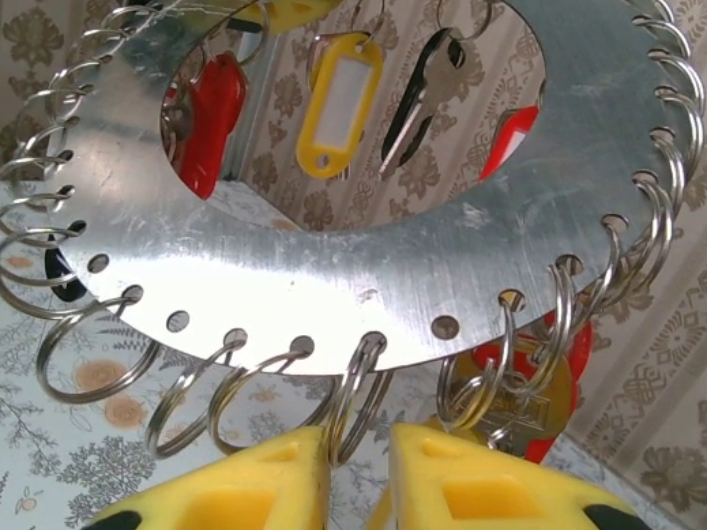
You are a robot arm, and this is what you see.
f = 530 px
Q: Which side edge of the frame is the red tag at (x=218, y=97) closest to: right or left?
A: Left.
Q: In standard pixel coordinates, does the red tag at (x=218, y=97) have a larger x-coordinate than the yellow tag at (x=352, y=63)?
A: No.
